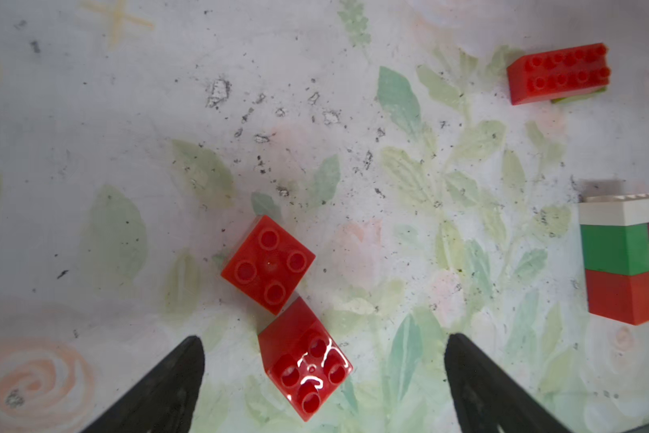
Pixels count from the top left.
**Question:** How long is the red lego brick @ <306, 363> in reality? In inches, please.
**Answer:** 1.8in

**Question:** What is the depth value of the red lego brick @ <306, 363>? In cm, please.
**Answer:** 12.7cm

